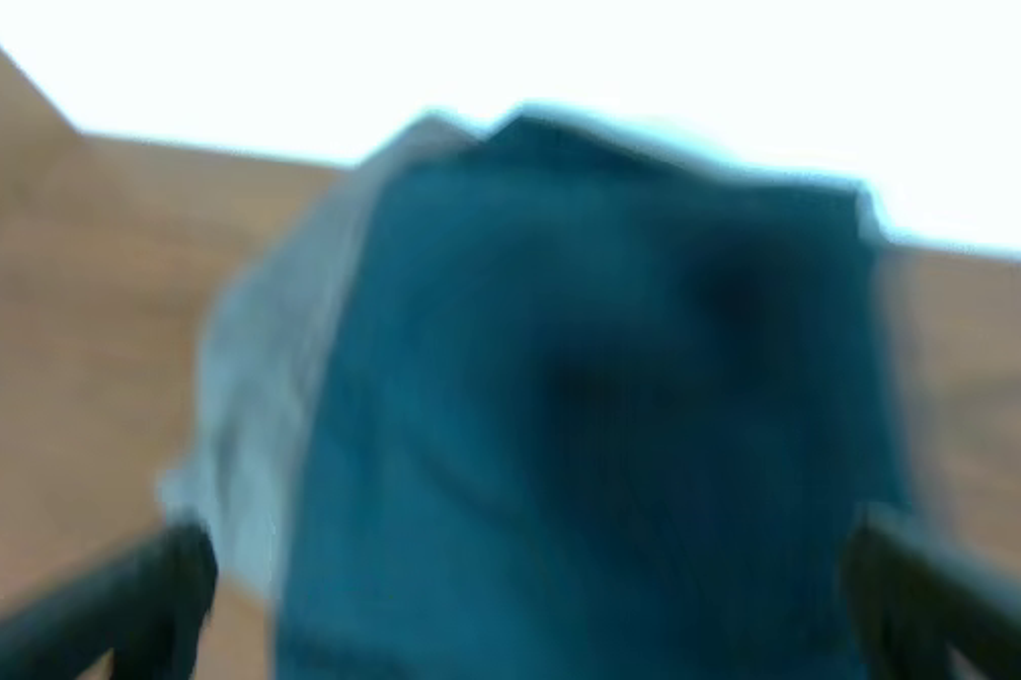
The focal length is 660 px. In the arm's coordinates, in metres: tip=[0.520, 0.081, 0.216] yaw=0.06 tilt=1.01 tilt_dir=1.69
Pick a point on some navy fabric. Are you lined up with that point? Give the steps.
Navy fabric: pixel (560, 243)
Spot straight below the gripper: (563, 659)
Error right in the picture ≈ 0.002 m
Error up in the picture ≈ 0.203 m
Picture right, in the arm's axes = (cos(yaw), sin(yaw)) = (cos(0.06), sin(0.06)) = (0.998, 0.060)
Picture up, in the arm's axes = (-sin(yaw), cos(yaw)) = (-0.060, 0.998)
Move = error right × picture right + error up × picture up = 0.002 × (0.998, 0.060) + 0.203 × (-0.060, 0.998) = (-0.010, 0.203) m
New position = tip + move = (0.520, 0.081) + (-0.010, 0.203) = (0.510, 0.284) m
Distance to move = √((-0.010)² + 0.203²) = 0.203 m
Lined up (within 0.02 m)? 0.203 ≥ 0.02, so no
